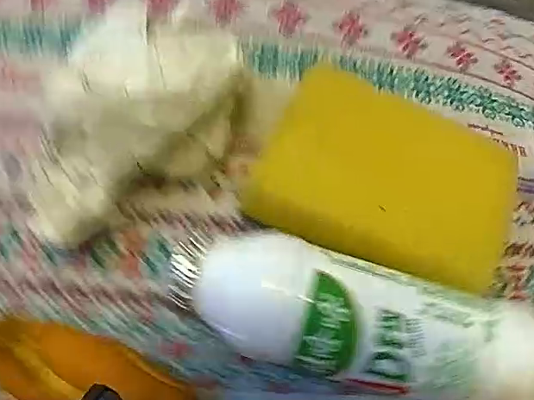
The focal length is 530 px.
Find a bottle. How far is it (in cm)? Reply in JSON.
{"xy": [289, 301], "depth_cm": 13.9}
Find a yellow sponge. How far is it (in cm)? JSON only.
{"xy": [361, 173], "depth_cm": 16.3}
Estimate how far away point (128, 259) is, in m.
0.160
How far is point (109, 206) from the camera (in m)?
0.153
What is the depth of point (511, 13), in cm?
27.6
